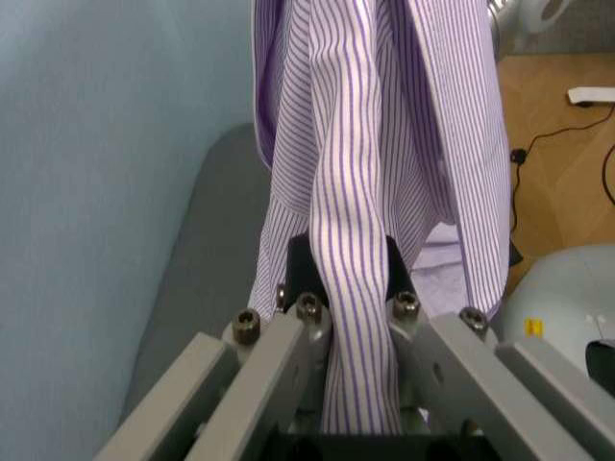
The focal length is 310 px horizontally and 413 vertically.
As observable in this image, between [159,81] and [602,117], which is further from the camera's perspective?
[602,117]

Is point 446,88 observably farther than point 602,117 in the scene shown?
No

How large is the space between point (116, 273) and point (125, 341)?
0.308 feet

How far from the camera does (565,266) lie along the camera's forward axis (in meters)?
0.683

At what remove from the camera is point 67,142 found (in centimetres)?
43.6

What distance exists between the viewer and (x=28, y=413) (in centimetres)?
39.6

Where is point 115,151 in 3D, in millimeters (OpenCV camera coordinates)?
(-313, -103, 512)

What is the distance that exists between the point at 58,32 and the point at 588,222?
4.500ft

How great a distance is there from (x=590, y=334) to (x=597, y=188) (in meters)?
0.639

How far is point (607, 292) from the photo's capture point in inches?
25.11

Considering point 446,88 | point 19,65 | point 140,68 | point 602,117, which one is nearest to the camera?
point 446,88

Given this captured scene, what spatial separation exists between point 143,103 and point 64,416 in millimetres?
398

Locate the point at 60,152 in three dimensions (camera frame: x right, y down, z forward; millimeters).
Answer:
(-338, -85, 427)

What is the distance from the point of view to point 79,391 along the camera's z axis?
46.2 centimetres

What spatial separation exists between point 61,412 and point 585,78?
5.933 ft

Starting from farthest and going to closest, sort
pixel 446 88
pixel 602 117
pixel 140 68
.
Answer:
pixel 602 117 → pixel 140 68 → pixel 446 88

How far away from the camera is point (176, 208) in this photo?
2.175 ft

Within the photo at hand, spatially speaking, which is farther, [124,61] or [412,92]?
[124,61]

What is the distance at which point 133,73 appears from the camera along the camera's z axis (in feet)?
1.770

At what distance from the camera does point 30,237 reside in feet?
1.288

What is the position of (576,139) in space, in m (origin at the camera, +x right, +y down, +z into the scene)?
(0.986, -0.257, 1.115)

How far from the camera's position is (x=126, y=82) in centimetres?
52.7

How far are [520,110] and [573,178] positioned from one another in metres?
0.277
